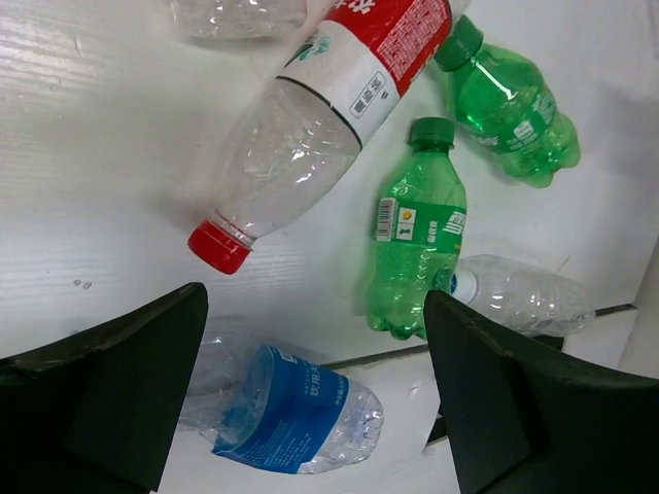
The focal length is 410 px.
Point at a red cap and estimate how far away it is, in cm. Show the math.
Pixel: (219, 246)
Opposite edges: (194, 232), (240, 265)
Size in the image = √((240 - 194)² + (265 - 232)²) = 57 px
Actual size ≈ 3.0 cm
Depth = focal length · actual size / size in the image = 410 · 3.0 / 57 = 21.6 cm
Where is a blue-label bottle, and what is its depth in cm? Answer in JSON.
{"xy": [293, 412], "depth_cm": 26.0}
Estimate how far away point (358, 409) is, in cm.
29.9
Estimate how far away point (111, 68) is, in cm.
20.1
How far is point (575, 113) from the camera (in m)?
0.398
